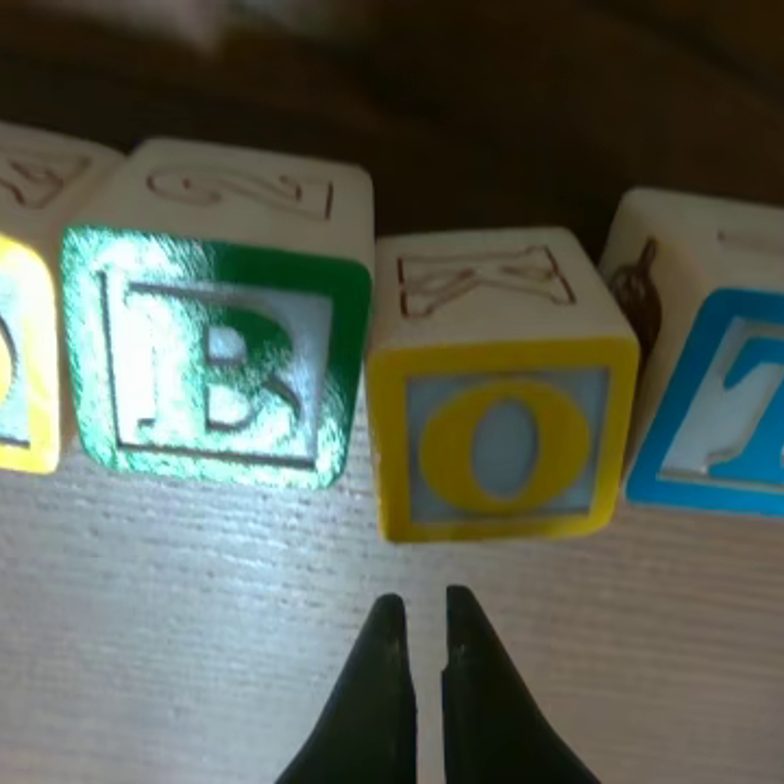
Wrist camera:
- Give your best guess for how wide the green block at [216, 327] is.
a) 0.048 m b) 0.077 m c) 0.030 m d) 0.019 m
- c) 0.030 m
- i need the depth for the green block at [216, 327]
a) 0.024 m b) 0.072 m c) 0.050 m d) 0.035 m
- b) 0.072 m
